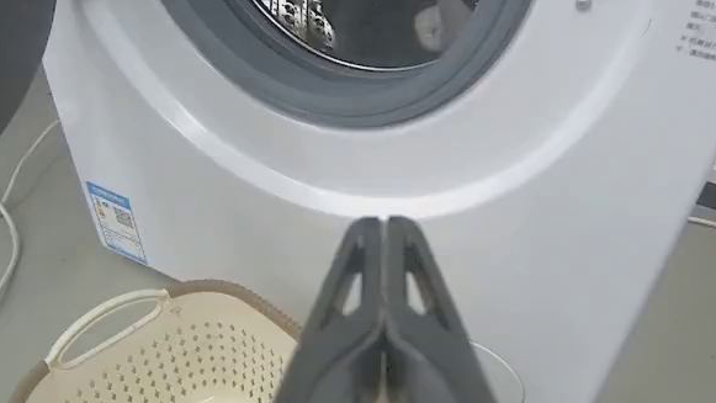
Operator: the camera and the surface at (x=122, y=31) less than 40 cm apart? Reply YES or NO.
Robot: NO
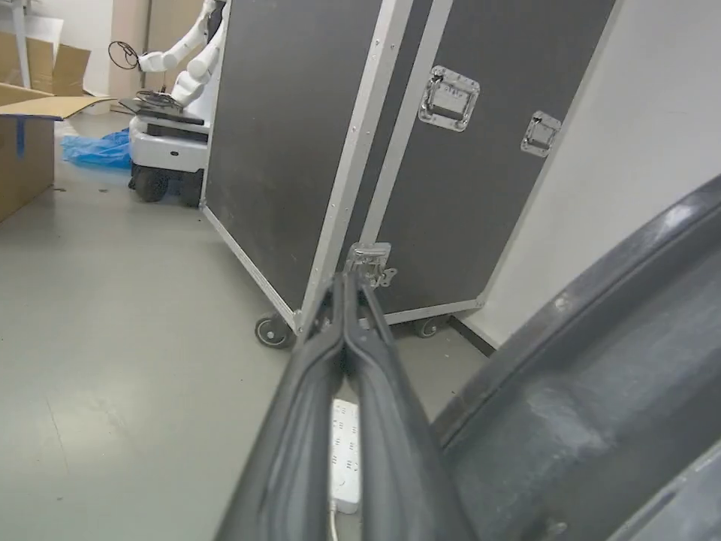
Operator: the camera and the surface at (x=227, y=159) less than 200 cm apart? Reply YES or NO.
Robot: YES
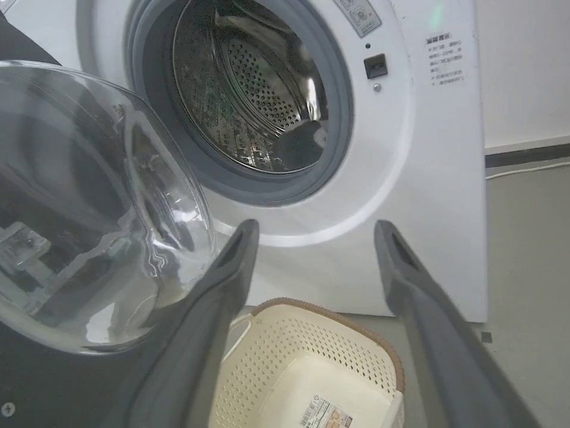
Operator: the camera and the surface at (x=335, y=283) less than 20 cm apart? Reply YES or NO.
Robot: NO
